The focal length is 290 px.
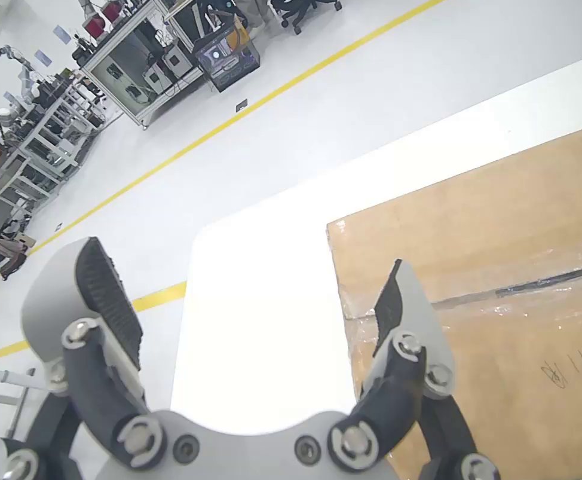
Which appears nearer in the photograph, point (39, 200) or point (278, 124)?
point (278, 124)

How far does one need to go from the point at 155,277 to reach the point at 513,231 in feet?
5.903

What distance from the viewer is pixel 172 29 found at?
2647mm

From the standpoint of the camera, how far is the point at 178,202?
6.684ft

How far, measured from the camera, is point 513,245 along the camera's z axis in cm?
23.7

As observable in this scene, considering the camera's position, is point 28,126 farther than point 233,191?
Yes

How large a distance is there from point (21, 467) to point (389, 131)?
1635 mm

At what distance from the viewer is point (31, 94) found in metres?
3.721

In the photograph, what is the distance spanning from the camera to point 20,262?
308.8cm

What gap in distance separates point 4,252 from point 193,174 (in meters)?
3.136

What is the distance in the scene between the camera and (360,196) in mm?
548

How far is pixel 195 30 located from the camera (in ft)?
8.592

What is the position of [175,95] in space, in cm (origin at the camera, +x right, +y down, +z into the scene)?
(-139.0, -176.2, 333.3)

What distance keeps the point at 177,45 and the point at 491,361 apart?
358.1cm

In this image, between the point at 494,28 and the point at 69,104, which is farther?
the point at 69,104

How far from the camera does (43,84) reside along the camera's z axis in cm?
386.3

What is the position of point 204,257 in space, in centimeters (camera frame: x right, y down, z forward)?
(-20.5, 4.1, 66.0)

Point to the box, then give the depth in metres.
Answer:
[524, 264], 0.227 metres
